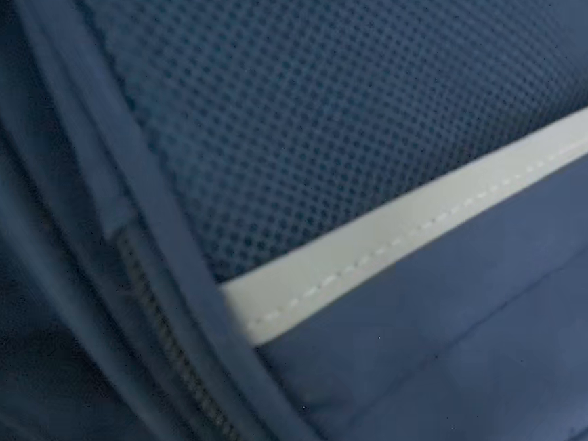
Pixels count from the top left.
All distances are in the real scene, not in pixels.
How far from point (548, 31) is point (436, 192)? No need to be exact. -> ~0.04 meters.
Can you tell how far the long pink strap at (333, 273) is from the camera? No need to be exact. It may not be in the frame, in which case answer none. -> none
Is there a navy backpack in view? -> Yes.
